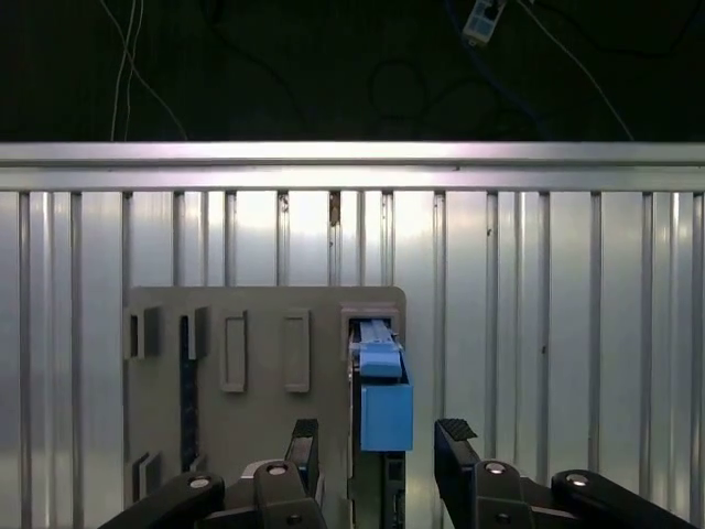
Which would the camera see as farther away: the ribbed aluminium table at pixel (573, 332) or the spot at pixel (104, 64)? spot at pixel (104, 64)
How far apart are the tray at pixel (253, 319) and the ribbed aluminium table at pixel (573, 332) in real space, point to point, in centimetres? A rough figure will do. 24
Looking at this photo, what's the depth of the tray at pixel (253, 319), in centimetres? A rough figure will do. 33
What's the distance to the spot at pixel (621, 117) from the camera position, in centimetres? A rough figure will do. 114
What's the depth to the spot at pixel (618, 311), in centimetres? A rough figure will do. 33
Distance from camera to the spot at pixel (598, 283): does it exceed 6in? yep
